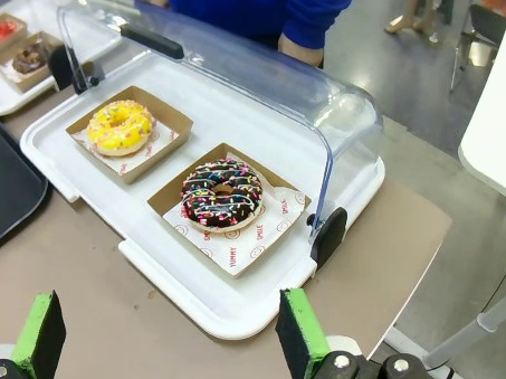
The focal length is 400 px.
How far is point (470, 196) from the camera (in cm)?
140.5
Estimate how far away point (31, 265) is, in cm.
46.4
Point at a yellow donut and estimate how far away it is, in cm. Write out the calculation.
Location: (122, 125)
Edges: (94, 144), (148, 112)
Apparent size = √((148 - 94)² + (144 - 112)²) = 63 px
Real size ≈ 8.7 cm
Distance = focal length · real size / apparent size = 400 · 8.7 / 63 = 55.2 cm
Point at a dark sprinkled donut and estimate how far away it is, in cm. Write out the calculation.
Location: (221, 195)
Edges: (184, 206), (260, 183)
Apparent size = √((260 - 184)² + (206 - 183)²) = 79 px
Real size ≈ 9.0 cm
Distance = focal length · real size / apparent size = 400 · 9.0 / 79 = 45.6 cm
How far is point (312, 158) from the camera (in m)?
0.52
